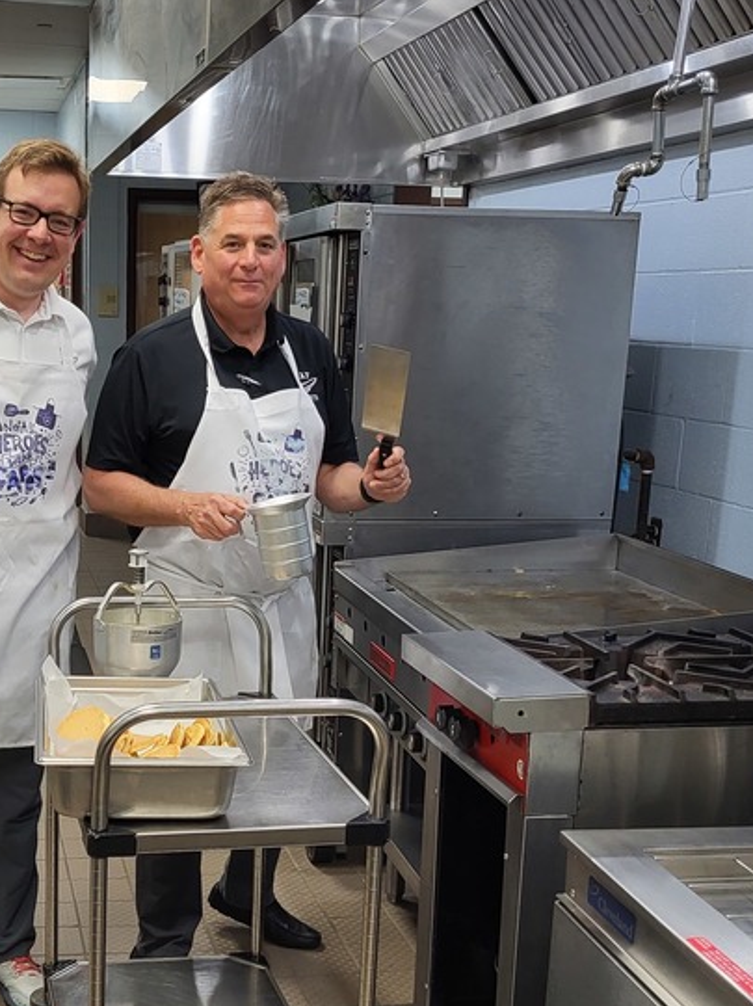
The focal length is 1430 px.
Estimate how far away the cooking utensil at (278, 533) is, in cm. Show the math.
Endpoints: (282, 496), (282, 584)
Real span ≈ 18.1 cm
Apparent span = 584 - 496 = 88 px
Distance from the camera = focal length × real span / apparent span = 1430 × 18.1 / 88 = 294.1 cm
